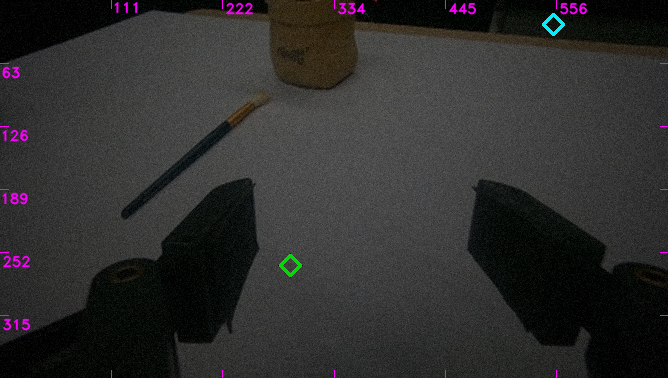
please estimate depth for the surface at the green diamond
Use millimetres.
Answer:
179
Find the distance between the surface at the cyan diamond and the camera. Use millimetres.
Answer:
1361
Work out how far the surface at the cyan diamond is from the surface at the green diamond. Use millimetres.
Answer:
1645
